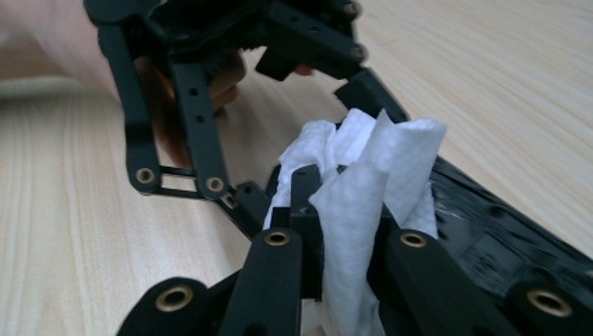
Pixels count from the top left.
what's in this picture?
A black gripper's fingers are around a crumpled white wipe or tissue above a light wood-look table, with another black linkage and part of a hand behind.
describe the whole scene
Black gripper fingers with brass-colored joints come up from the bottom edge, with crumpled white wipe or tissue material between them. Another black linkage is at the upper left with a person's hand partly visible behind it. A dark, flat object lies on the light wood-look surface at the right.
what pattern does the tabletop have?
wood grain
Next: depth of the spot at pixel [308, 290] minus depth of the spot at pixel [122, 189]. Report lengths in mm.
About -96 mm
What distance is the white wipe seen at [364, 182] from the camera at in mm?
About 65 mm
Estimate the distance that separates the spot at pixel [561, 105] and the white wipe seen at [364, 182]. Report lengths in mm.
About 206 mm
